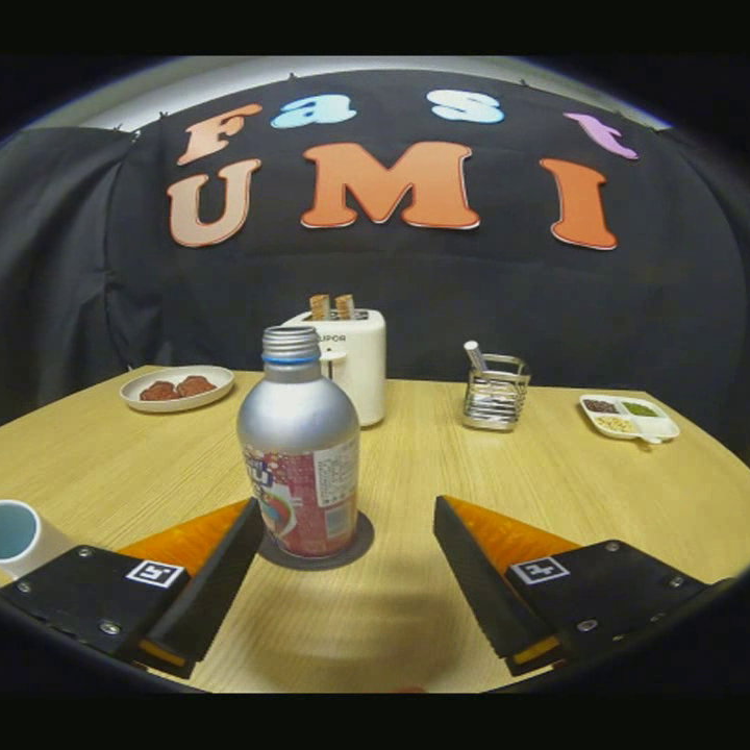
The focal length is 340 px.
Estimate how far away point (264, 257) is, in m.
0.694
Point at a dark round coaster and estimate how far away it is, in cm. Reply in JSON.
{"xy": [303, 564], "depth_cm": 20.7}
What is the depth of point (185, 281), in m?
0.772
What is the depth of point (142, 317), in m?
0.827
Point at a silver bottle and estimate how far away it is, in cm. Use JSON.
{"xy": [299, 430], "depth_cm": 16.6}
